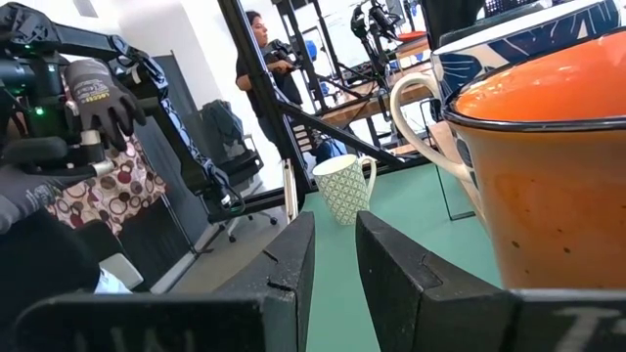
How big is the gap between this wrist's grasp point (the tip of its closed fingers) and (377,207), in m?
0.488

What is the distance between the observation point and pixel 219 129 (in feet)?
7.528

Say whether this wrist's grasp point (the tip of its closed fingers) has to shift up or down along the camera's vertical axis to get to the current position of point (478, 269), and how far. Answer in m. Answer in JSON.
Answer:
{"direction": "down", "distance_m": 0.088}

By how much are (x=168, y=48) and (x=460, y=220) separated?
9.101 feet

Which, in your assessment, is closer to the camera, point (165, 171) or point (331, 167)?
point (331, 167)

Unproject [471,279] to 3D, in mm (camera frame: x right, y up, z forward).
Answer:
(32, -21, 63)

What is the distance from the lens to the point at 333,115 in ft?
4.966

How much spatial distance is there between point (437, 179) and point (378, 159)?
126mm

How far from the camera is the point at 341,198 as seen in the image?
536 millimetres

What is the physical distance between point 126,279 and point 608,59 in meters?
0.857

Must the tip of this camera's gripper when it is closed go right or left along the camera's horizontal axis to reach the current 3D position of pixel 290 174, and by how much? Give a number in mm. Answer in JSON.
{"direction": "left", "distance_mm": 63}

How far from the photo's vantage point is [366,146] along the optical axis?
643mm

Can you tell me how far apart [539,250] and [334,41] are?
246.5 centimetres

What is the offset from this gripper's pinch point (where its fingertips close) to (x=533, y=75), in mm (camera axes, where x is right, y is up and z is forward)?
(80, 60, 21)

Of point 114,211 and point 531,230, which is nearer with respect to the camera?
point 531,230

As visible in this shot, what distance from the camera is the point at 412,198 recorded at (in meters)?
0.570

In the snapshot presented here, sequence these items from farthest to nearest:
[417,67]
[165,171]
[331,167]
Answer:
[165,171]
[417,67]
[331,167]

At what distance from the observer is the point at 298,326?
0.225 feet

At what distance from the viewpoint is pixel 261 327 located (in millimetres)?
37

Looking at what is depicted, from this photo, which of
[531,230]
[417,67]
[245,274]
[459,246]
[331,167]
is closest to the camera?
[245,274]

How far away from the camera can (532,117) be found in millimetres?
130

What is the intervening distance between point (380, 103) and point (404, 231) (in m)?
1.065

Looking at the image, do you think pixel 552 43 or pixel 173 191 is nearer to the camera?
pixel 552 43

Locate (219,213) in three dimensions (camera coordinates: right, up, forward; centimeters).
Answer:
(-22.9, -9.1, 77.4)

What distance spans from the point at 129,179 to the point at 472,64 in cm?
216.0

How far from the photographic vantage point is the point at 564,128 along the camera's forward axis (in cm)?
6.1

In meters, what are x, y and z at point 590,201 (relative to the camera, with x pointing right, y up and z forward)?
(0.059, -0.005, 0.067)
